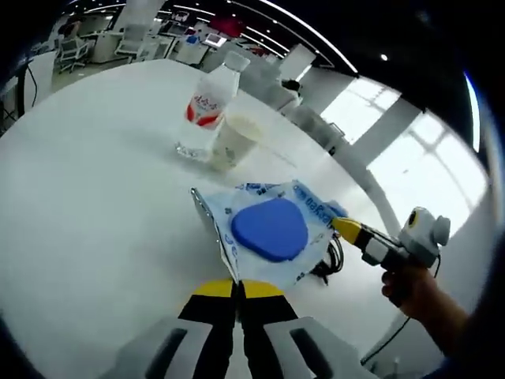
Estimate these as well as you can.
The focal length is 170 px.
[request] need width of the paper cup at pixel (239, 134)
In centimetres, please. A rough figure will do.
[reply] 6 cm.
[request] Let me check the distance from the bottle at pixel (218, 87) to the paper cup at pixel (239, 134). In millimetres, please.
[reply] 76 mm.
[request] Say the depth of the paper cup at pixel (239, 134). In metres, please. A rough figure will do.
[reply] 0.23 m.
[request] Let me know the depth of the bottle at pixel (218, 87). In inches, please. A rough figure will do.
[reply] 7 in.
